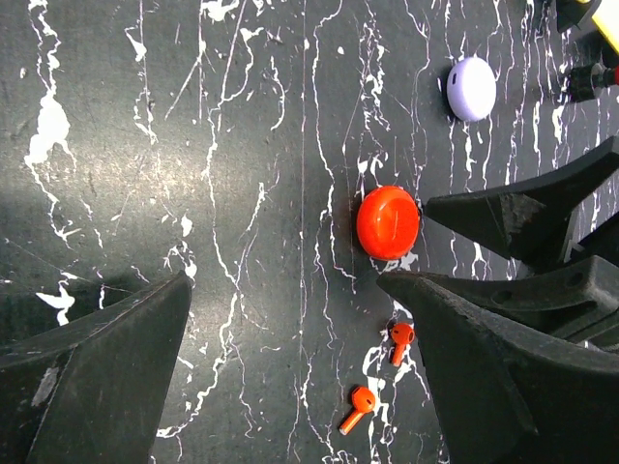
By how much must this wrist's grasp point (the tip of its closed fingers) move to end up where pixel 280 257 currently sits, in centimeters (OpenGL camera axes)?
(-1.1, 0.6, -7.0)

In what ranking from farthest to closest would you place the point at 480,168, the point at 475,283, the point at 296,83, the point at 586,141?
the point at 586,141 → the point at 480,168 → the point at 296,83 → the point at 475,283

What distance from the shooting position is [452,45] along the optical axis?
304 millimetres

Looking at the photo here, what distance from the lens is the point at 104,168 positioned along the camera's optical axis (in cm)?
16.4

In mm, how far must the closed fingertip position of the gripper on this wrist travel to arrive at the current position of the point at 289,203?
81

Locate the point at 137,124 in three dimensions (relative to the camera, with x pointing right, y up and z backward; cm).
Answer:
(-7.5, 5.0, -17.1)

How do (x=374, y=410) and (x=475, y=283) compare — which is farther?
(x=374, y=410)

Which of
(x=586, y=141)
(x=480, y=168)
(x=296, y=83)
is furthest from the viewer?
(x=586, y=141)

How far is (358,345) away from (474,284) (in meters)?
0.10

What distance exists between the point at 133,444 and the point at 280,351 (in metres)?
0.12

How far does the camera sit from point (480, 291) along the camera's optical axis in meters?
0.19

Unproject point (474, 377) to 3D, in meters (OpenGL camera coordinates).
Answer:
(0.043, -0.036, -0.093)

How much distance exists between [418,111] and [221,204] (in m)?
0.17

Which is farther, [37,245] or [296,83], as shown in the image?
[296,83]

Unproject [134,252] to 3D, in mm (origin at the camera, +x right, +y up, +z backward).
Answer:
(-77, -8, -173)

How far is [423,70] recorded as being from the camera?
0.28m

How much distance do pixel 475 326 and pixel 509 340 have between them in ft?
0.04

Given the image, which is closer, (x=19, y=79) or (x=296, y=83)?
(x=19, y=79)

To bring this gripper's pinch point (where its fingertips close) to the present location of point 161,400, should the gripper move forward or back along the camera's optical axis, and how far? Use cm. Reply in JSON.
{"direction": "back", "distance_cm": 2.8}

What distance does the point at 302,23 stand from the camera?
0.22m

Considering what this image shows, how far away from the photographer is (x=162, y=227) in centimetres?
18.0

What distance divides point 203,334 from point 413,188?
182 millimetres

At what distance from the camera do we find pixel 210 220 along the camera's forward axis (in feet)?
0.64

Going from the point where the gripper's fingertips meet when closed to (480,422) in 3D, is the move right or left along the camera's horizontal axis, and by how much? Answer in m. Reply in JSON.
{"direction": "right", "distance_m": 0.045}

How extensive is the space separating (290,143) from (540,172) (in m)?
0.32

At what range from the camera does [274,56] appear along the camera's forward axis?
210 mm

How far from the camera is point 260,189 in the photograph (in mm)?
210
